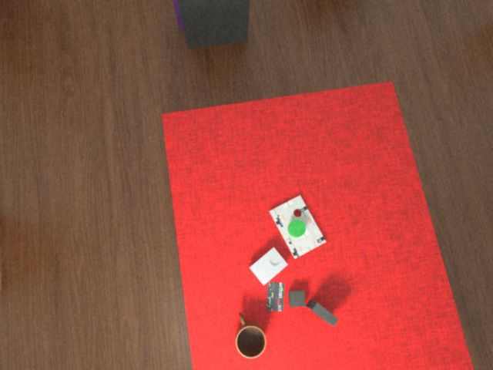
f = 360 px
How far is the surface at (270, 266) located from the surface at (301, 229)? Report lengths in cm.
15 centimeters
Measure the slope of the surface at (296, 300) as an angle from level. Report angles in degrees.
0 deg
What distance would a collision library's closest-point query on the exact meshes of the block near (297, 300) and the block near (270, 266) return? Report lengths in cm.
6 centimeters
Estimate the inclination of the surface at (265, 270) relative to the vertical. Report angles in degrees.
90 deg
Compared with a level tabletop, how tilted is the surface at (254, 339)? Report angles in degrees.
0 deg
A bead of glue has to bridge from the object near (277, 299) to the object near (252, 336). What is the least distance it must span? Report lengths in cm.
5 centimeters
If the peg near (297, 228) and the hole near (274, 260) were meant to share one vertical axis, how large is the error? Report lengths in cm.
12 centimeters
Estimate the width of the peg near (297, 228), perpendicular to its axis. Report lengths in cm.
5 centimeters
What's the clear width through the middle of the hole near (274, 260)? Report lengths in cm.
3 centimeters
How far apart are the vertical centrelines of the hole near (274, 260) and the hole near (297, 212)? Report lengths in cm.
17 centimeters
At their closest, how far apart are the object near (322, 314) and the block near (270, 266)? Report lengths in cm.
13 centimeters
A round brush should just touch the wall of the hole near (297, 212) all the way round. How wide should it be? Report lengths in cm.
3 centimeters
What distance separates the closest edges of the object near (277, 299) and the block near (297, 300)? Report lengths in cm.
1 centimeter
